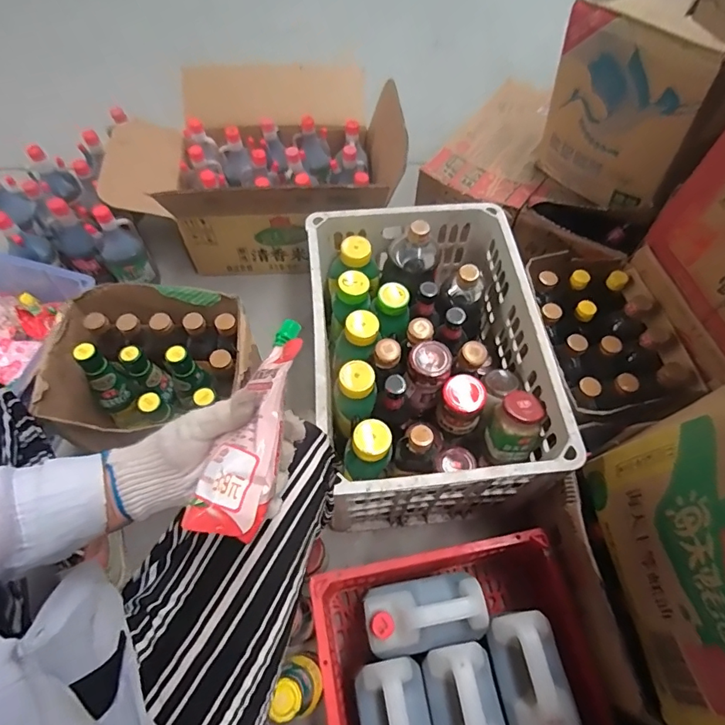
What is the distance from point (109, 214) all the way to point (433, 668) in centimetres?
94.3

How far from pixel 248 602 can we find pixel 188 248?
808 millimetres

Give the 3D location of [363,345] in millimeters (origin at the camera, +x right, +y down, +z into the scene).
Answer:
(1, -28, 747)

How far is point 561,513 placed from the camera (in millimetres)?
665

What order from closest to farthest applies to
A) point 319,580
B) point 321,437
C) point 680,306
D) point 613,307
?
1. point 321,437
2. point 319,580
3. point 680,306
4. point 613,307

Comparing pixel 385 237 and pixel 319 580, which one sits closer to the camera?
pixel 319 580

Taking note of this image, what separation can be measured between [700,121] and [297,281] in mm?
796

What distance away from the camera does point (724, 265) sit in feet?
2.152

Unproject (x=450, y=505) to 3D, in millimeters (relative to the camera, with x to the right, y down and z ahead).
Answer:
(153, 249, 815)

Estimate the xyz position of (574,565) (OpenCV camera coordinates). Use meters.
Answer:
(0.286, 0.274, 0.634)

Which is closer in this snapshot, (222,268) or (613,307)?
(613,307)

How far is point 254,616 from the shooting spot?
39.5 cm

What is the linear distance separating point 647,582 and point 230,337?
0.651m

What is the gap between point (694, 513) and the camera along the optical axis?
46.5cm

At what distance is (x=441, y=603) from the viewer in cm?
59.5

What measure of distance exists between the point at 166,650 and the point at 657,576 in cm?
49.1

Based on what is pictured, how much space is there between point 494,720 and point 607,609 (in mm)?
190

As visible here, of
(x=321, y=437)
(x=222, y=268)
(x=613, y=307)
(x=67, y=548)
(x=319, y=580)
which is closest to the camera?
(x=67, y=548)

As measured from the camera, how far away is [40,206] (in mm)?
943

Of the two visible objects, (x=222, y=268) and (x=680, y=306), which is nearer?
(x=680, y=306)

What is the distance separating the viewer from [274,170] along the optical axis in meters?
1.024

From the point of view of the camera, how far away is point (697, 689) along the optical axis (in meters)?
0.472

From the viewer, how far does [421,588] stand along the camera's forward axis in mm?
630
